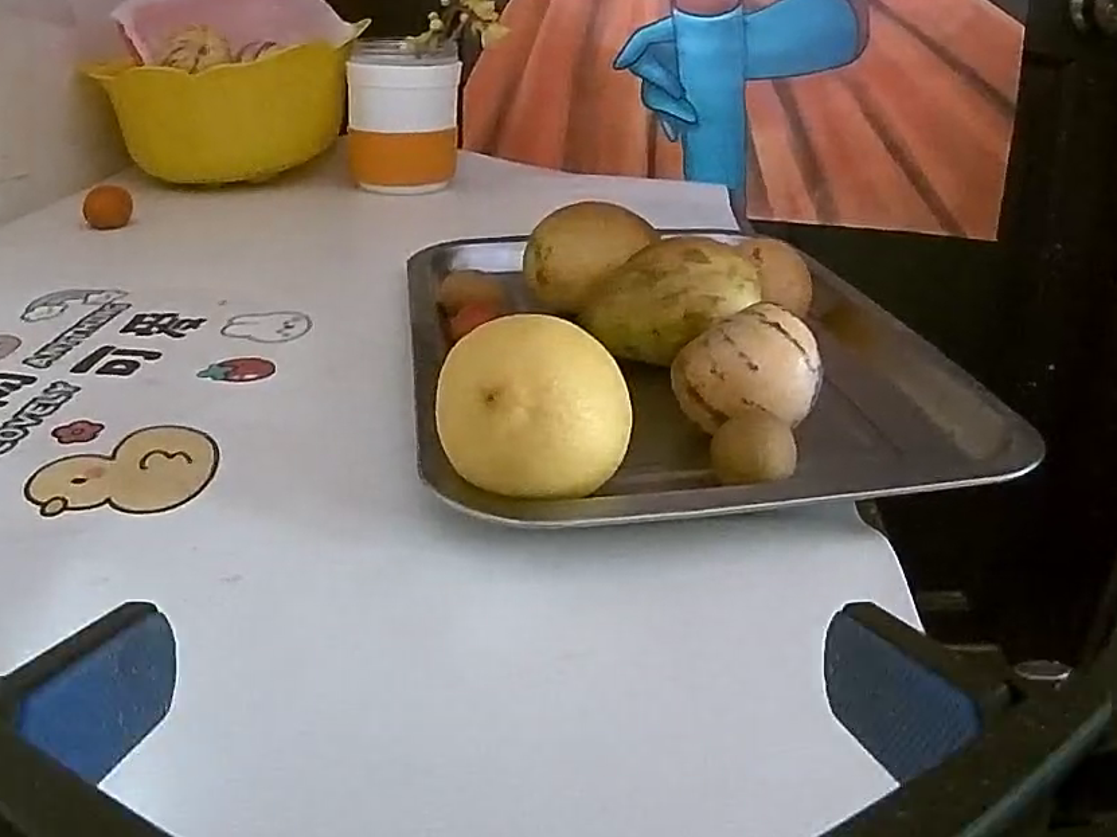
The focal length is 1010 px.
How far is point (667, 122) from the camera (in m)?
1.006
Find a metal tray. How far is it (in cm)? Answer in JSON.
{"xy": [920, 413], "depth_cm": 35.2}
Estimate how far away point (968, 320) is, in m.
1.042
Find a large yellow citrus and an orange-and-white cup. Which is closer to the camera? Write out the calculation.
Large yellow citrus: at (532, 406), depth ≈ 26.4 cm
Orange-and-white cup: at (402, 117), depth ≈ 67.7 cm
Compare the depths: 26.4 < 67.7
Closer to the camera: large yellow citrus
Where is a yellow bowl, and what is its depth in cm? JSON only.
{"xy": [227, 117], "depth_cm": 65.5}
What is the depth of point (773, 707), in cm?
21.5
